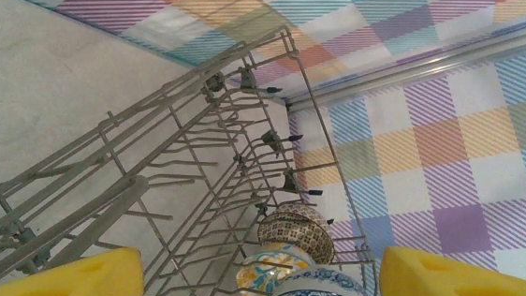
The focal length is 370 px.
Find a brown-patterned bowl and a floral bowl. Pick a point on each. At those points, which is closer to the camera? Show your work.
Brown-patterned bowl: at (280, 227), depth ~ 51.7 cm
Floral bowl: at (257, 275), depth ~ 46.1 cm
Depths: 46.1 < 51.7
Closer: floral bowl
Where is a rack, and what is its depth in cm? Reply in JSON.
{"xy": [7, 238], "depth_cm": 28.1}
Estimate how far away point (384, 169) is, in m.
0.81
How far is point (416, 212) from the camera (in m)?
0.77
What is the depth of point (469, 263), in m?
0.71
